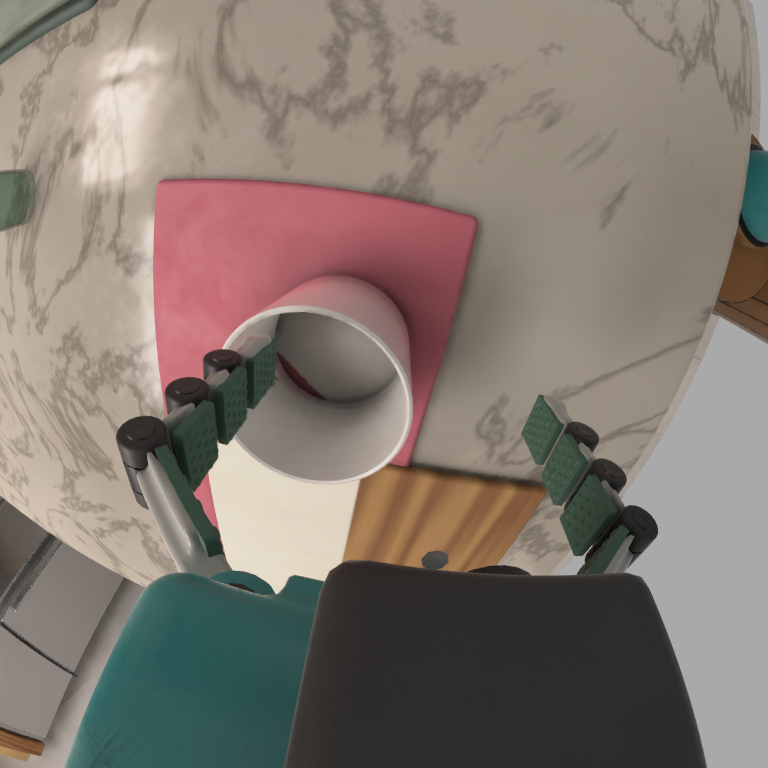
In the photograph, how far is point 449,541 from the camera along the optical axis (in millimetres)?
348

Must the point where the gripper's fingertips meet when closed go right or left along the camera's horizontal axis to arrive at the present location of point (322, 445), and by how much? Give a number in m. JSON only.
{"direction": "left", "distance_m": 0.052}

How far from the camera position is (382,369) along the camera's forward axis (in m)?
0.265

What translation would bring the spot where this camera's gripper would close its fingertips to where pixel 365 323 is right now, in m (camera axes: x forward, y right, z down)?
(0.011, -0.019, -0.030)

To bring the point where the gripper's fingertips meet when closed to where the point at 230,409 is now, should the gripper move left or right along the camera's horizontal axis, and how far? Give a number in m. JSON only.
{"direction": "left", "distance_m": 0.060}

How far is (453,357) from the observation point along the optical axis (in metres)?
0.263

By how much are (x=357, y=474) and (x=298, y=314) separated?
0.408 ft

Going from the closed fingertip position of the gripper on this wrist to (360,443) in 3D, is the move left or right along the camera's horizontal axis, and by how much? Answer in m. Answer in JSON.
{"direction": "left", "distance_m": 0.025}

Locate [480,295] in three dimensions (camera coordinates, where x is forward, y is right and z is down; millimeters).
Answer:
(239, 69, -64)

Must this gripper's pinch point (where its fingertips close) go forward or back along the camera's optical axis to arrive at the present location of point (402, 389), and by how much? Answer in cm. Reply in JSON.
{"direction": "forward", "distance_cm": 7.6}

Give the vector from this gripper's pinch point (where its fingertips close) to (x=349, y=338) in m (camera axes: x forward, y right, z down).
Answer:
(0.105, -0.035, -0.035)

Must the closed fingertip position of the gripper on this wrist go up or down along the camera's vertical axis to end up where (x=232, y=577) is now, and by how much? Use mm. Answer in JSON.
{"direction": "down", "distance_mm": 31}

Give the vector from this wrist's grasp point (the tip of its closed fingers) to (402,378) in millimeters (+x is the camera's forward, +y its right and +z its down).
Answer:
(18, -1, -5)

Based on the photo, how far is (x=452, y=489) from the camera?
1.019ft

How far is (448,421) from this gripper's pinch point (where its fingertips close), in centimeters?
15.0

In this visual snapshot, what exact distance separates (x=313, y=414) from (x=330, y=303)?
0.390ft

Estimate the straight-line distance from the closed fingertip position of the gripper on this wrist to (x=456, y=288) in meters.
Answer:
0.115

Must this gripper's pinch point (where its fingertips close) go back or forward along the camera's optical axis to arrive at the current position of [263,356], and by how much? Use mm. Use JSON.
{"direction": "back", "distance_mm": 19}

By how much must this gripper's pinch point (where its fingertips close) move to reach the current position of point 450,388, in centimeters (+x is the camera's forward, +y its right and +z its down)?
(12.6, 4.3, 0.2)

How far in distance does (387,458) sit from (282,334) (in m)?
0.130
